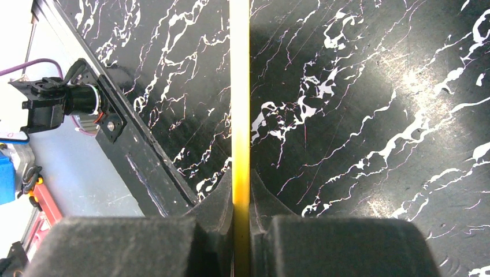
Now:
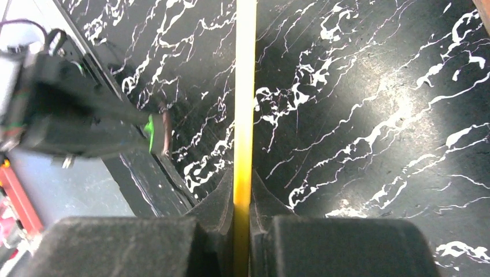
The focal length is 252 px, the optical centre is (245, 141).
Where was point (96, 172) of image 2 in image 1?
[116, 189]
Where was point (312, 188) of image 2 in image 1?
[325, 205]
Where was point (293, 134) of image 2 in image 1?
[302, 149]
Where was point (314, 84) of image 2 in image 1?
[320, 96]
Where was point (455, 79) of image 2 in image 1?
[479, 84]
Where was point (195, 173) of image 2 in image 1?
[207, 190]
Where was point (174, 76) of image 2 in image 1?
[181, 94]
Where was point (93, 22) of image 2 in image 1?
[104, 45]
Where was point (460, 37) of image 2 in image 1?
[482, 37]
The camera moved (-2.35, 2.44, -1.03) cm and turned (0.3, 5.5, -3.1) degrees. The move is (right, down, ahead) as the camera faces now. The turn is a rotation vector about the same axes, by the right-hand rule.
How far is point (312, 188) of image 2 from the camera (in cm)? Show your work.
In image 1: (325, 205)
Lens distortion: small
Without the rotation = (325, 205) rotated by (-0.3, -5.5, 3.1) degrees = (296, 208)
Disparity in y = 208 − 188 = 20 px
Pixels from centre = 208 − 141 = 67 px
Depth = (focal length × move down − pixels from centre × move ahead) / disparity = (252 × 2.44 − 67 × (-1.03)) / 20 = (614.88 − (-69.01)) / 20 = 683.89 / 20 = 34.2 cm
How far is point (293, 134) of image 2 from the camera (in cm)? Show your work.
In image 1: (302, 149)
Lens distortion: small
Without the rotation = (302, 149) rotated by (-0.3, -5.5, 3.1) degrees = (277, 153)
Disparity in y = 153 − 134 = 19 px
Pixels from centre = 153 − 141 = 12 px
Depth = (focal length × move down − pixels from centre × move ahead) / disparity = (252 × 2.44 − 12 × (-1.03)) / 19 = (614.88 − (-12.36)) / 19 = 627.24 / 19 = 33.0 cm
